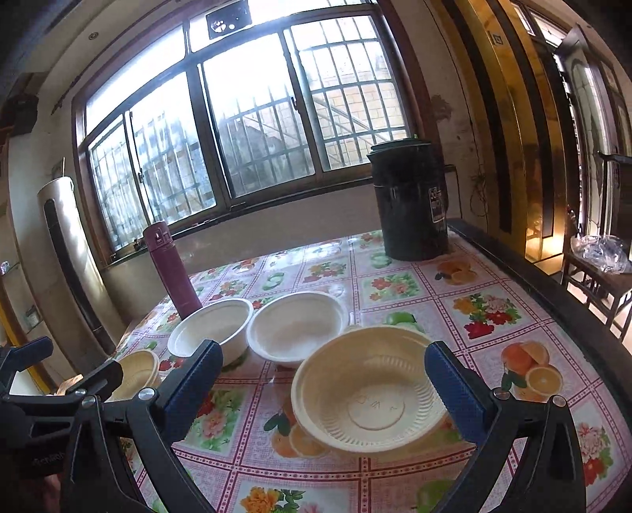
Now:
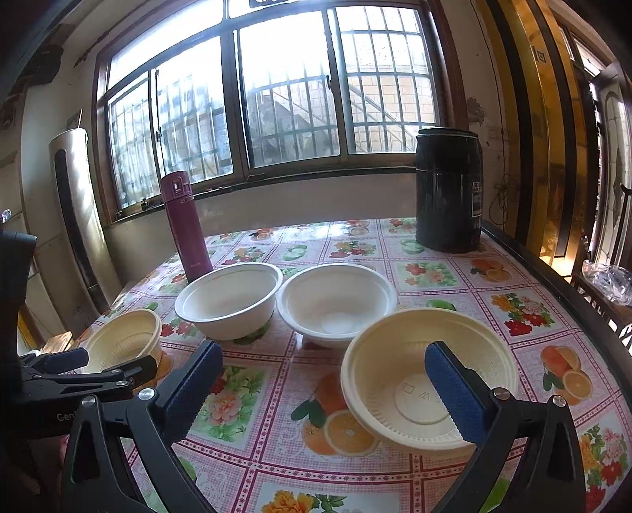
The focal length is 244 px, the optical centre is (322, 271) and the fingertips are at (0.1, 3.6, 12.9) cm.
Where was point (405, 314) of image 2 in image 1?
[350, 334]
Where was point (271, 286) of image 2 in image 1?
[244, 320]
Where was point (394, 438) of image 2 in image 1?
[337, 446]
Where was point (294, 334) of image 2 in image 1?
[268, 358]
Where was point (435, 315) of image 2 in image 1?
[380, 332]
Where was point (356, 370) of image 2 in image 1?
[305, 389]
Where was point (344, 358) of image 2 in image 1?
[293, 380]
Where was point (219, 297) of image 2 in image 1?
[204, 333]
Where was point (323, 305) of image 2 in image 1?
[292, 330]
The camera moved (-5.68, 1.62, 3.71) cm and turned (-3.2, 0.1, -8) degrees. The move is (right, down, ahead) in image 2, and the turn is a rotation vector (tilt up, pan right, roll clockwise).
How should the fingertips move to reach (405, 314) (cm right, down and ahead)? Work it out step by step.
Same point in image 1: (350, 334)
Lens distortion: small
Without the rotation = (350, 334) rotated by (3.2, -0.1, 8) degrees = (341, 323)
Shift in x = 341 − 405 = -64 px
Pixels from centre = 341 − 322 = 19 px
Depth = (focal length × move right − pixels from centre × move ahead) / shift = (244 × (-5.68) − 19 × 3.71) / (-64) = (-1385.92 − 70.49) / (-64) = -1456.41 / (-64) = 22.8 cm
Right of the camera ≈ 8.2 cm
Down from the camera ≈ 4.2 cm
Offset = (right, down, depth) − fingertips = (8.2, 4.2, 22.8) − (0.1, 3.6, 12.9) = (8.1, 0.6, 9.9) cm
Between the fingers? no
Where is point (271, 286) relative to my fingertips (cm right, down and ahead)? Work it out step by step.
Same point in image 1: (244, 320)
Lens distortion: too large to triangulate
Estimated depth ≈ 32.8 cm
Right of the camera = (x − centre x) × depth / focal length = (271 − 322) × 32.8 / 244 = -6.9 cm
Down from the camera = (y − centre y) × depth / focal length = (286 − 271) × 32.8 / 244 = 2.0 cm
Offset = (right, down, depth) − fingertips = (-6.9, 2.0, 32.8) − (0.1, 3.6, 12.9) = (-7.0, -1.6, 19.9) cm
Between the fingers? no
